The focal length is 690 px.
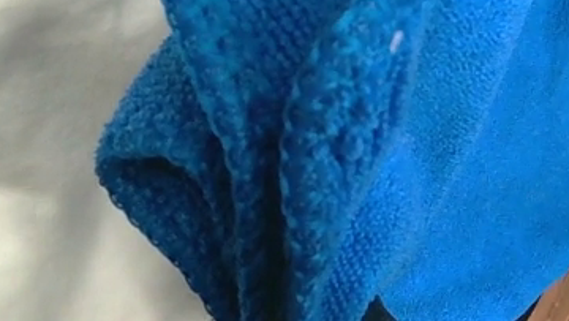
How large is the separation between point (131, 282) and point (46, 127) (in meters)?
0.05

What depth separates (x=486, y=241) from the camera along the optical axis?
0.17 metres

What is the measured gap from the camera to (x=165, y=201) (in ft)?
0.30

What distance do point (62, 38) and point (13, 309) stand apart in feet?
0.23

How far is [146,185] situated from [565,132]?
12.5 cm

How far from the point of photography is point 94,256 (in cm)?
18.6

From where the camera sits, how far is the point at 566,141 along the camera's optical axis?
17.7 centimetres

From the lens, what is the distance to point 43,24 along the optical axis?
0.513ft

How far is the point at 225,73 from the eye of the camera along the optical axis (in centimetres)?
8.1

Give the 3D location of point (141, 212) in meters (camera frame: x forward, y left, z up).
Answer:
(0.093, 0.019, -0.007)

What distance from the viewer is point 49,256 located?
0.18 m

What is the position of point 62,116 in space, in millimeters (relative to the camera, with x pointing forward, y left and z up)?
(167, 51, 10)

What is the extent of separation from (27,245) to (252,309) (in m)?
0.11

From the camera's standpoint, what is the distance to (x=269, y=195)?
0.08m

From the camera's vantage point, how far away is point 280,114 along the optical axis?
0.08 meters

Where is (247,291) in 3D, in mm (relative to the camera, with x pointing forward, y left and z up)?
(82, 4, -16)
